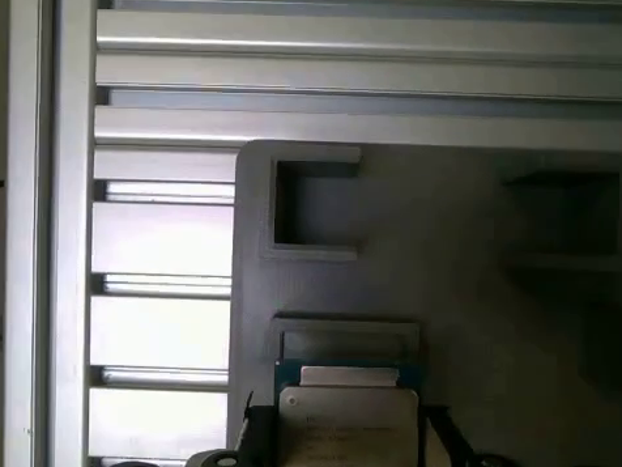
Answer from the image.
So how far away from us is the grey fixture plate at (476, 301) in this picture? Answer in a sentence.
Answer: Along the camera's viewing axis, the grey fixture plate at (476, 301) is 21.0 cm out.
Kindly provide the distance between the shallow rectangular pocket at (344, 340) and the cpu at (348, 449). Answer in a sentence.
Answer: The actual distance between the shallow rectangular pocket at (344, 340) and the cpu at (348, 449) is close to 5.2 cm.
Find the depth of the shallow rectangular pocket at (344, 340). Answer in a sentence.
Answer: Looking through the camera, the shallow rectangular pocket at (344, 340) is about 19.8 cm away.
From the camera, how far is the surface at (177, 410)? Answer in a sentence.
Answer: The distance between the lens and the surface at (177, 410) is 21.6 cm.
